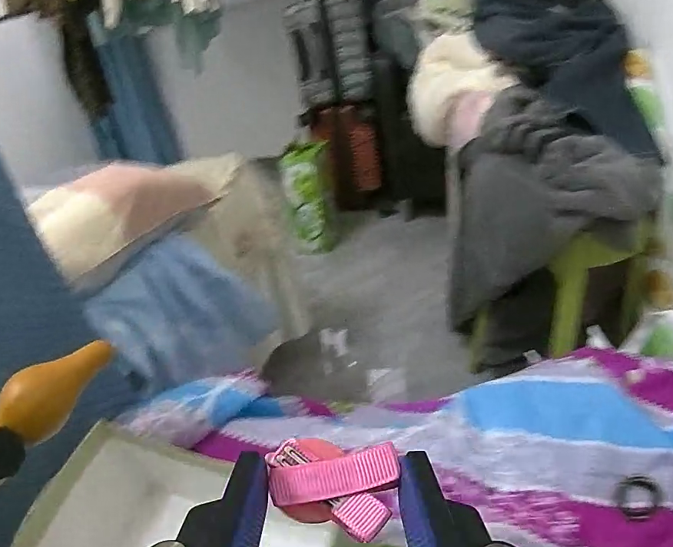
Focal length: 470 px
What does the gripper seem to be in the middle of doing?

It seems to be moving a pink ribbon item either into or out of the pale open box.

Quick one: depth of pixel (x=644, y=31)? A rough figure will do. Spell it out.

Eighty-one centimetres

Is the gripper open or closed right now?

Closed on an object

I'd like the distance from the camera to the pink ribbon hair clip at (x=332, y=482). A rough figure will do. Spell it out.

Eleven centimetres

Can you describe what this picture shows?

A gripper holds a pink ribbed ribbon item above a pale open box and a purple, blue and grey patterned cloth, in a cluttered room with clothes piled on a green stool and bags in the background.

I want to know how far pixel (x=576, y=174) is from the camera. A rough figure will do. Spell it out.

Sixty-five centimetres

Quick one: how much further out is pixel (x=237, y=253) than pixel (x=130, y=226)? A rough figure will do. Spell it out.

Thirty centimetres

